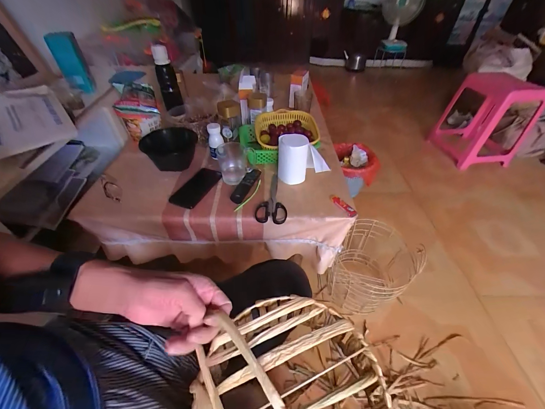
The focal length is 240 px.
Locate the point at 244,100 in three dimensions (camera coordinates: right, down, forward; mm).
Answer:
(-101, -370, 865)

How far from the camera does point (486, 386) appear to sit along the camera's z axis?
0.73 m

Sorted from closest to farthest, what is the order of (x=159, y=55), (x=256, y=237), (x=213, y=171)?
(x=256, y=237)
(x=213, y=171)
(x=159, y=55)

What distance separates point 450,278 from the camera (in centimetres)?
94.7

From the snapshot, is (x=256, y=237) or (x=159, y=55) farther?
(x=159, y=55)

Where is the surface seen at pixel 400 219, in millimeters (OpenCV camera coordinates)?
(758, 89, 1439)

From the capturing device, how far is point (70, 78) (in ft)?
2.88

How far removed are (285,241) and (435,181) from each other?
1641 millimetres

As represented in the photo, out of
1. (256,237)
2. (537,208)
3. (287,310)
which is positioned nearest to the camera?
(287,310)

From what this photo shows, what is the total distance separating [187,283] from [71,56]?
3.400 feet

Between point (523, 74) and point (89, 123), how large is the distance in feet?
8.13

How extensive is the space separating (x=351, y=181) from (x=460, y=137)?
1.14 metres

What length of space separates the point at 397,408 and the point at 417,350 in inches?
7.18

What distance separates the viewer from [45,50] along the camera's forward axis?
37.89 inches

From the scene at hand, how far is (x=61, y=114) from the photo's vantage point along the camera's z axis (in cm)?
67.1

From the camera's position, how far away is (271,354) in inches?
12.27

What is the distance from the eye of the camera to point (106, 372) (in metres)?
0.31

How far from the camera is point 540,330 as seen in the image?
0.84m

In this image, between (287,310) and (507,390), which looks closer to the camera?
(287,310)

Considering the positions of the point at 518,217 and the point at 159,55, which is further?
the point at 518,217

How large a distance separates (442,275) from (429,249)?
0.20 meters

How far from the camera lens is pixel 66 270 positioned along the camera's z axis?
299mm

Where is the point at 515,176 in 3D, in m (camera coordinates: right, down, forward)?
(1.584, -0.184, 1.583)
